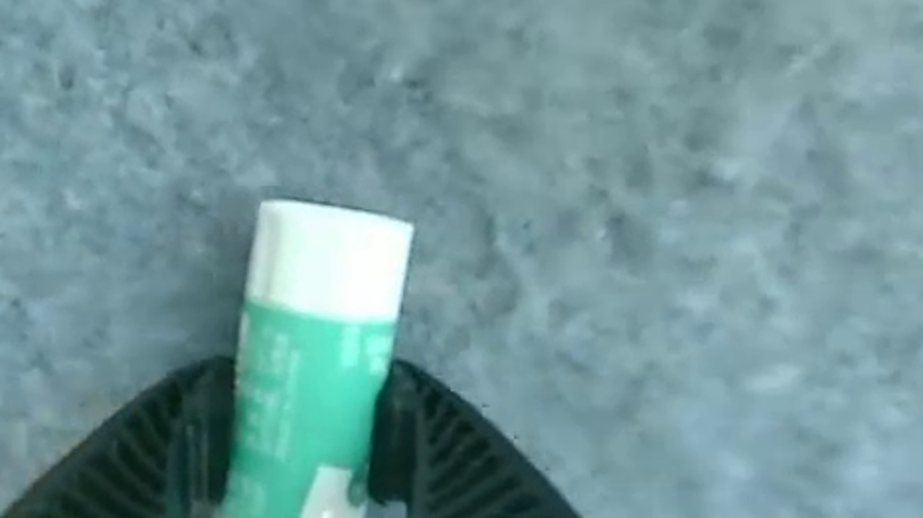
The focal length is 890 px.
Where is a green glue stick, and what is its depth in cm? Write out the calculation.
Location: (307, 339)
Opposite edges: (234, 440), (368, 462)
Span in pixels = sqrt((368 - 234)**2 + (462 - 440)**2) = 136 px
Real span ~ 1.8 cm
Depth = focal length * real span / span in pixels = 890 * 1.8 / 136 = 11.8 cm
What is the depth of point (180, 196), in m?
0.157
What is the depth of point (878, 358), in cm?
13.5
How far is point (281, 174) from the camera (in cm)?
15.3
